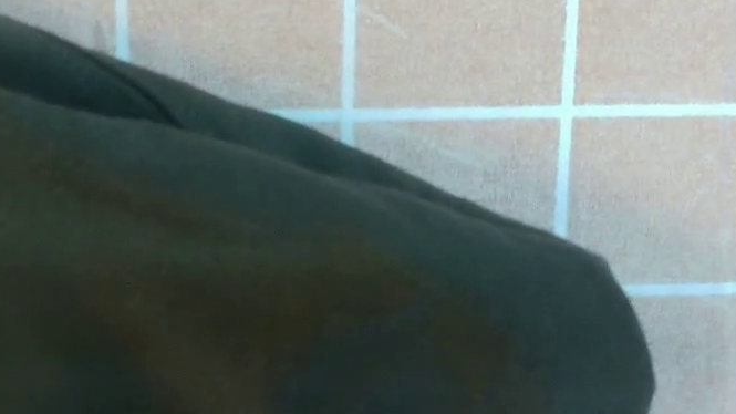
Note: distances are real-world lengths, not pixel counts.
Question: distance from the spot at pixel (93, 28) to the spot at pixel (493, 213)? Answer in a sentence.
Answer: The distance is about 9.7 cm.

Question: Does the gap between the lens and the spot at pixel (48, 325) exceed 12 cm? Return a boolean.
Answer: true

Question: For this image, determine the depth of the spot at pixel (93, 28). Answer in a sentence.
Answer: Its depth is about 21.1 cm.

